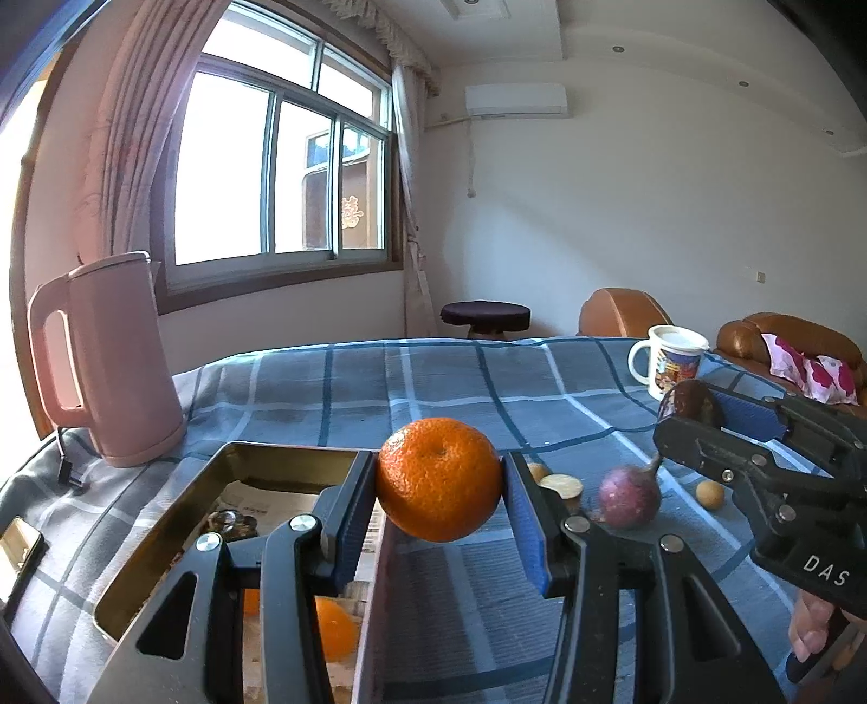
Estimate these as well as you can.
Wider than 10 centimetres? I mean the orange near (x=438, y=473). Answer: no
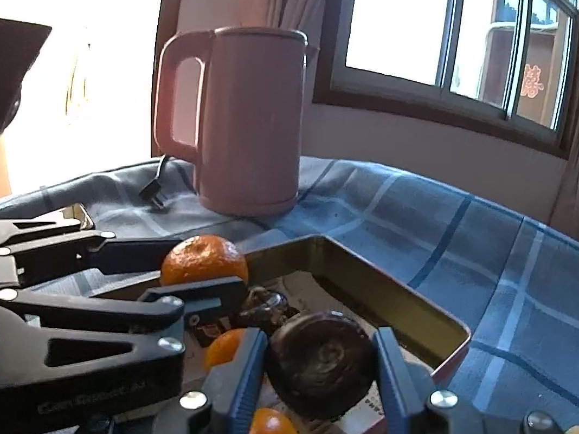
Wider than 2 centimetres? I mean the dark passion fruit near (x=321, y=360). Answer: yes
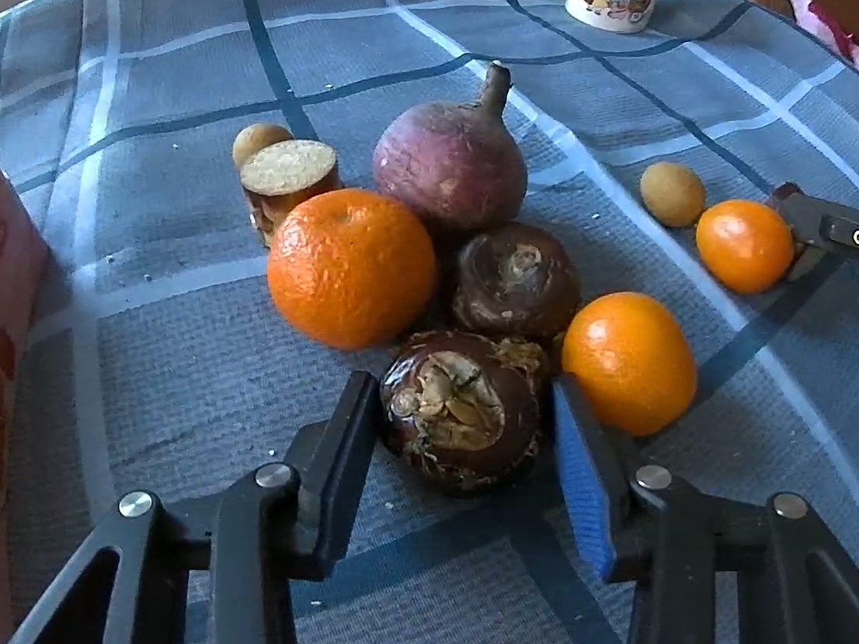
Wider than 7 centimetres? I mean the dark purple-brown round fruit near (x=460, y=397). Answer: no
